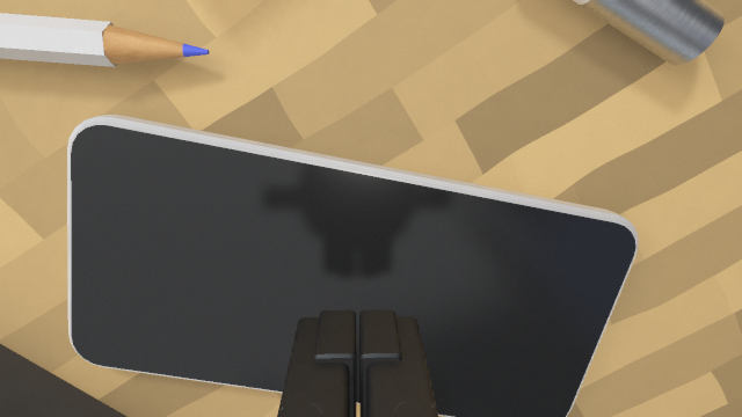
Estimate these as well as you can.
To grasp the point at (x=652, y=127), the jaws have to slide right.
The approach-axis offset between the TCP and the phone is 33 mm.
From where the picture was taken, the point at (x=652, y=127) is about 123 mm away.
